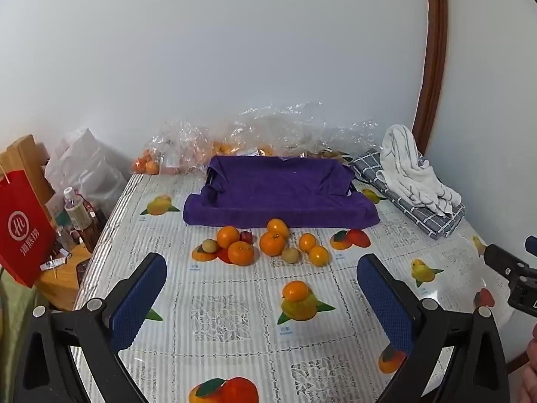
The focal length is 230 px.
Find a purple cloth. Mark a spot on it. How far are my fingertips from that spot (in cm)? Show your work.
Where the fingertips would meet: pixel (261, 249), depth ≈ 13.1 cm
Purple cloth: pixel (246, 192), depth ≈ 50.9 cm
Forward = object depth - fingertip depth = 50.9 - 13.1 = 37.8 cm
Right of the fingertips ≈ -3.5 cm
Down from the fingertips ≈ -2.9 cm
Straight-line distance = √(forward² + right² + down²) = √(37.8² + (-3.5)² + (-2.9)²) = 38.1 cm
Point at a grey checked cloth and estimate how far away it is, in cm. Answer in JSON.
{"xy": [437, 226], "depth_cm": 39.5}
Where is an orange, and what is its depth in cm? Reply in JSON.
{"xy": [227, 234], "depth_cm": 36.8}
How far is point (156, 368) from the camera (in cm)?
20.0
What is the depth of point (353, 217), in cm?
42.6
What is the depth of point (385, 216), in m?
0.465
